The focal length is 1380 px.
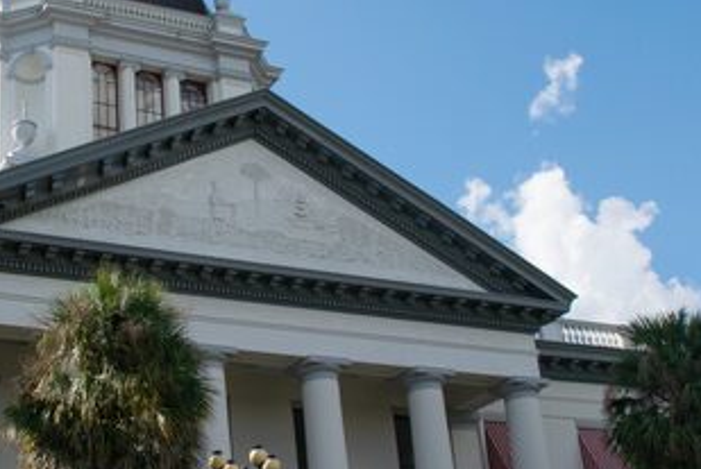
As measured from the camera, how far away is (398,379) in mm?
32252

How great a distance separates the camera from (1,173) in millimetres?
26729

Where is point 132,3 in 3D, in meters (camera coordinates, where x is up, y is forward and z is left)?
(6.83, 40.35, 6.41)

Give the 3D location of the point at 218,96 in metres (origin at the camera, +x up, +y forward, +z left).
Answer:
(4.06, 40.38, 3.86)

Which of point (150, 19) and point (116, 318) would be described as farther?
point (150, 19)

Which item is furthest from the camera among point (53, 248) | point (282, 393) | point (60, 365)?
point (282, 393)

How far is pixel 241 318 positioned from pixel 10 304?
5110 mm

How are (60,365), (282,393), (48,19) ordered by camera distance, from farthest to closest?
1. (48,19)
2. (282,393)
3. (60,365)

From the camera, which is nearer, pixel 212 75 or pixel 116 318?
pixel 116 318

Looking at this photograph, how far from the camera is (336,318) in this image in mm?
30433

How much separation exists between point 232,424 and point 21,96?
12.8 m

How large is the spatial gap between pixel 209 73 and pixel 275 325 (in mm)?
13247

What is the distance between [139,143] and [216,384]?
531cm

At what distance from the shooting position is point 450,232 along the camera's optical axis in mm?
32359

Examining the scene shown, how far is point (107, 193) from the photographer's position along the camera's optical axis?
1129 inches

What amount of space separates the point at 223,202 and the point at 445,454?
7.36 meters

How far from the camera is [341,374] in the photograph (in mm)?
32027

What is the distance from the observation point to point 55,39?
3815 cm

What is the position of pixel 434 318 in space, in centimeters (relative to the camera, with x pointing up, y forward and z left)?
(-191, 3188, -189)

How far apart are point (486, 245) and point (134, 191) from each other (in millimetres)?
8528

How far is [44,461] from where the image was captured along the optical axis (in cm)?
1956

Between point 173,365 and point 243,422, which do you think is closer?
point 173,365

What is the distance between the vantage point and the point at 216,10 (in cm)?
4240
